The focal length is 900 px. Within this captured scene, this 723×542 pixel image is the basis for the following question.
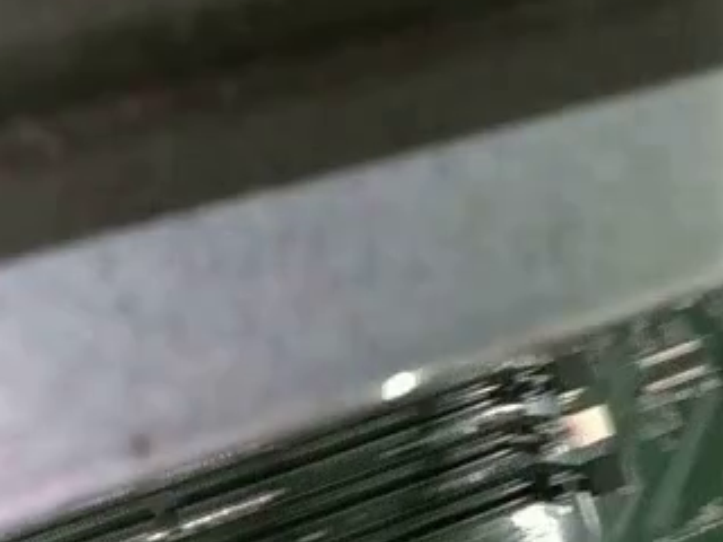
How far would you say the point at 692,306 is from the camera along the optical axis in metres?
0.199

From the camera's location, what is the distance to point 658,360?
19.5 cm

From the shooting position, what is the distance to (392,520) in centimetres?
17.5

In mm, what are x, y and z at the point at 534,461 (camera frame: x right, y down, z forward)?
(35, 39, 179)

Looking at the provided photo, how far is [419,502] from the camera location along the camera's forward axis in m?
0.176

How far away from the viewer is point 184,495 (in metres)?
0.164

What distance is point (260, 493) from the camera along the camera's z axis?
0.557ft

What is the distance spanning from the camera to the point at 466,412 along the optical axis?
179 millimetres

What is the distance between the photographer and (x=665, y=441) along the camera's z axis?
0.631ft

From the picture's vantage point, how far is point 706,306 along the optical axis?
19.9 centimetres
